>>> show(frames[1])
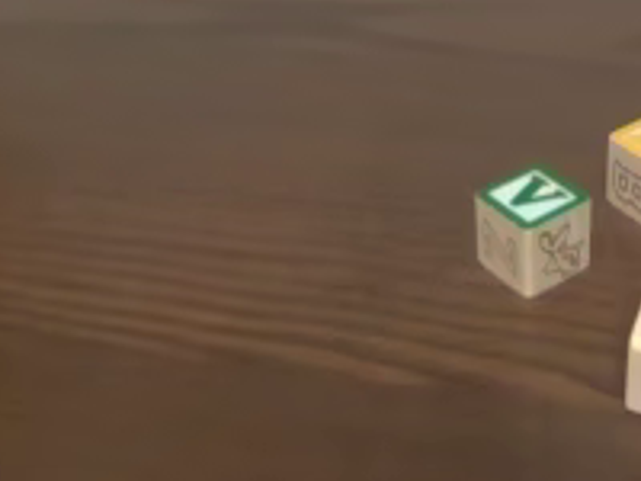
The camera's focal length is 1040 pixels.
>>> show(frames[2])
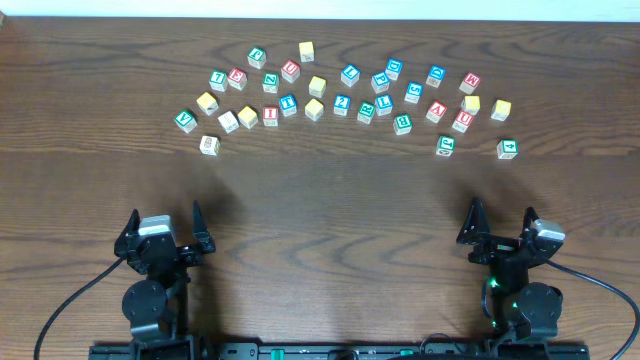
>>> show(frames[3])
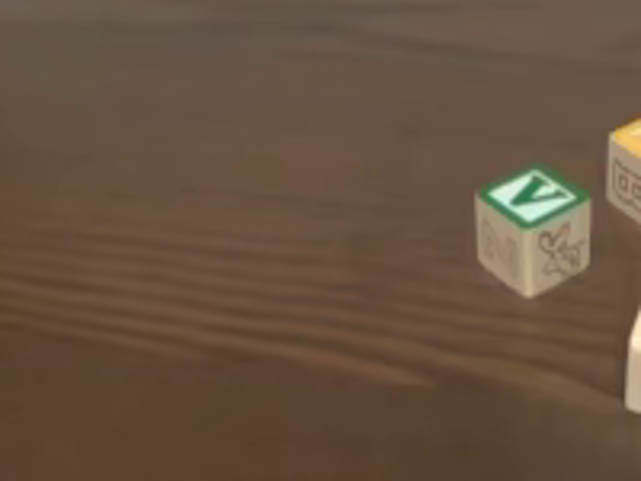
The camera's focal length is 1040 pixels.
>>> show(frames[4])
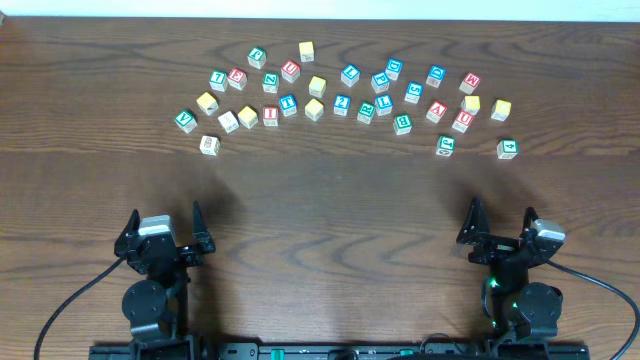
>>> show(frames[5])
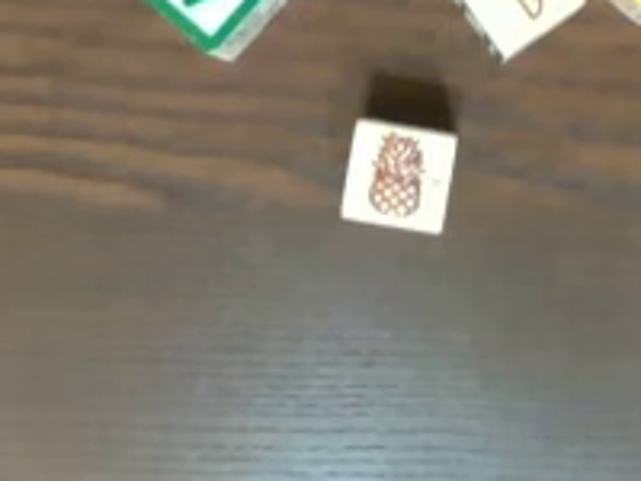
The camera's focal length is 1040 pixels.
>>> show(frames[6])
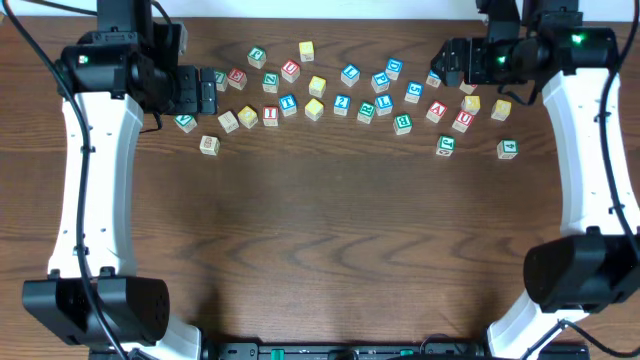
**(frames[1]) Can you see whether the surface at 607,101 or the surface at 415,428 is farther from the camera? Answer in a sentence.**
That would be the surface at 607,101.

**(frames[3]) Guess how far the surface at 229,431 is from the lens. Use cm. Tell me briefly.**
Looks like 33.4 centimetres.

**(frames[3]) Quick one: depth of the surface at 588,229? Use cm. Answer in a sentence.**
I'd say 36.2 centimetres.

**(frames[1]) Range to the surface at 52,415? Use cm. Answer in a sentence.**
It's about 35.0 centimetres away.

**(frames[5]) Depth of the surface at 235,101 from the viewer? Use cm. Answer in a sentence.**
It's about 34.0 centimetres away.

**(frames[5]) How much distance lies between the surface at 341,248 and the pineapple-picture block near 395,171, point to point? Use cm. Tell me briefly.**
roughly 4.4 centimetres

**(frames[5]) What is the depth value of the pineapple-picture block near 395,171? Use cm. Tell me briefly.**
Approximately 30.5 centimetres.

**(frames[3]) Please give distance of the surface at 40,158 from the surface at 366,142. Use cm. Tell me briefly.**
About 14.3 centimetres, straight-line.

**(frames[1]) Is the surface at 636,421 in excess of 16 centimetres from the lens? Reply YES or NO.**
YES

